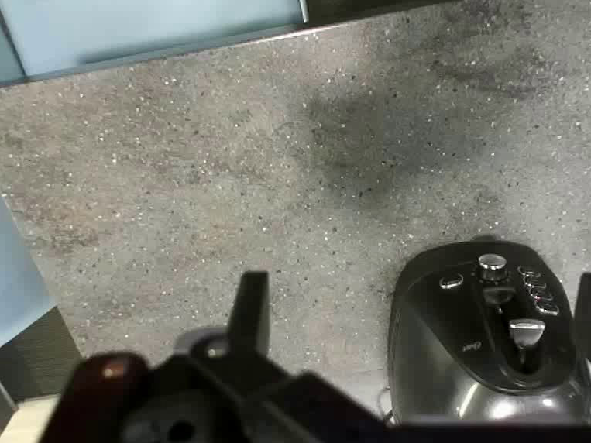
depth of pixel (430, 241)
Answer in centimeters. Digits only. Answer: 55.0
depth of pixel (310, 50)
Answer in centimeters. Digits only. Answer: 46.7
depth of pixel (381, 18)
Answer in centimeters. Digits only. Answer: 45.5
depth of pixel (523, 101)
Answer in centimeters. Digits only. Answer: 48.4
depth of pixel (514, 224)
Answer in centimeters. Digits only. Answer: 54.3
